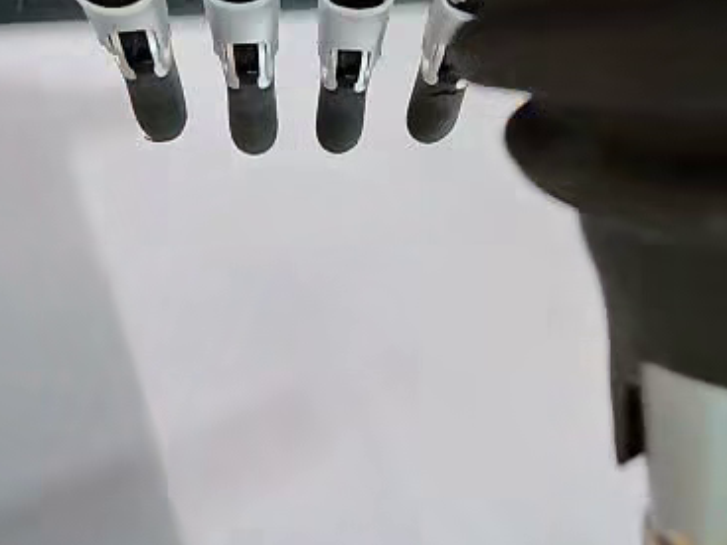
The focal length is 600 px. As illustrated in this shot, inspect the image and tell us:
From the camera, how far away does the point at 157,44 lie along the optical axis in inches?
5.34

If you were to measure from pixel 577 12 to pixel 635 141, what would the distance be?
0.056 ft

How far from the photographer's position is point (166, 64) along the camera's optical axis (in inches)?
5.63

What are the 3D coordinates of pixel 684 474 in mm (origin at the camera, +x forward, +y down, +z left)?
(51, 16, -25)

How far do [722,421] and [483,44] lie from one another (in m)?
0.039

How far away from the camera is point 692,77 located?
5.0cm

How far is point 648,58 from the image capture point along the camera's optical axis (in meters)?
0.051

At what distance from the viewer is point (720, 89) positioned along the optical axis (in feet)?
0.160

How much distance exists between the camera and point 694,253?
1.68 inches

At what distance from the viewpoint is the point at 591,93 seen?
55 millimetres

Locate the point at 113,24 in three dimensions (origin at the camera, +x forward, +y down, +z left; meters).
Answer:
(0.119, -0.052, 0.053)

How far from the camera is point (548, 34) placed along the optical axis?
0.182 ft

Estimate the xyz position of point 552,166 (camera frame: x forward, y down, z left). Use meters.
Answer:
(0.047, -0.008, -0.014)

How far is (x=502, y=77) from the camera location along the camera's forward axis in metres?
0.058
